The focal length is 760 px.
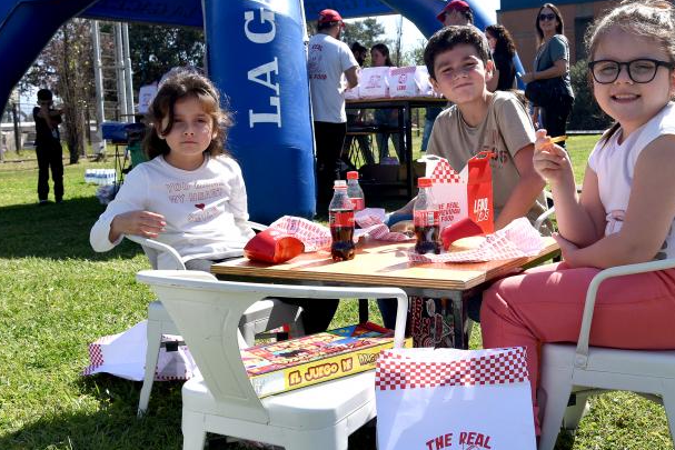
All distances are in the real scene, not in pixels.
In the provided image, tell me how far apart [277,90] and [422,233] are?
4.18 metres

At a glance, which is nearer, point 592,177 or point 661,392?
point 661,392

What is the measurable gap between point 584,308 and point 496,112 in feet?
4.52

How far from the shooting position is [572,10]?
38213mm

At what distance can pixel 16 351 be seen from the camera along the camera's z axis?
4.05 m

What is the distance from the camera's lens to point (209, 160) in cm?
345

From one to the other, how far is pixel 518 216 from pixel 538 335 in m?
1.07

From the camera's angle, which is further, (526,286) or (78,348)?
(78,348)

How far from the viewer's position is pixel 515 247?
2514 millimetres

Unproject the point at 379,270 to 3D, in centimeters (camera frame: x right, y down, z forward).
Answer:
(13, 14, 237)

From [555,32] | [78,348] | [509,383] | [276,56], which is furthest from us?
[555,32]

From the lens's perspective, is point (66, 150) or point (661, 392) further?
point (66, 150)

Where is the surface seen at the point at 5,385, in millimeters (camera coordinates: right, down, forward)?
(-1493, 723, 3578)

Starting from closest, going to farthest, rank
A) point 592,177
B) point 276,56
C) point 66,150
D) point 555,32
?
point 592,177 < point 276,56 < point 555,32 < point 66,150

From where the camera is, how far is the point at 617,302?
2062 mm

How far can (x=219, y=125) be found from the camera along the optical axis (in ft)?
11.4

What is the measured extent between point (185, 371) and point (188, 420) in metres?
1.37

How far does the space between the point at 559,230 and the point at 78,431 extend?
199 centimetres

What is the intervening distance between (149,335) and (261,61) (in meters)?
3.92

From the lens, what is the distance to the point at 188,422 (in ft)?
7.02

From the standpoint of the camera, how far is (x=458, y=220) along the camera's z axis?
8.95 ft

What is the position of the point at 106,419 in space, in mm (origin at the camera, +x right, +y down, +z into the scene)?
(-919, 779, 3136)

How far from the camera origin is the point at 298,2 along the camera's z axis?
7018 millimetres
